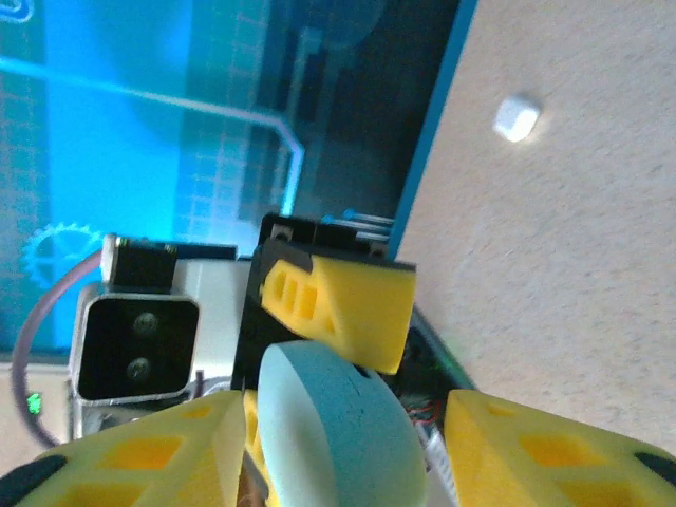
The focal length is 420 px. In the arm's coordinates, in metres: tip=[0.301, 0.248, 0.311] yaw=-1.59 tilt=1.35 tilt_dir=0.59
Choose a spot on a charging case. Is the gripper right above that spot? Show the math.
Charging case: at (333, 424)
Where the gripper would land: (345, 411)
Gap right in the picture: about 0.007 m (measured parallel to the ground, though from here the point appears left of the landing spot)
Gap up in the picture: about -0.004 m
Picture right, in the arm's axes = (cos(yaw), sin(yaw)) = (cos(-1.59), sin(-1.59)) = (-0.019, -1.000)
Picture up, in the arm's axes = (-sin(yaw), cos(yaw)) = (1.000, -0.019)
Move = gap right * picture right + gap up * picture up = 0.007 * (-0.019, -1.000) + (-0.004) * (1.000, -0.019) = (-0.004, -0.007) m
Target = tip + move = (0.301, 0.248) + (-0.004, -0.007) = (0.297, 0.241) m
Distance to move = sqrt((-0.004)^2 + (-0.007)^2) = 0.008 m
Lined up (within 0.02 m)? 0.008 < 0.02, so yes
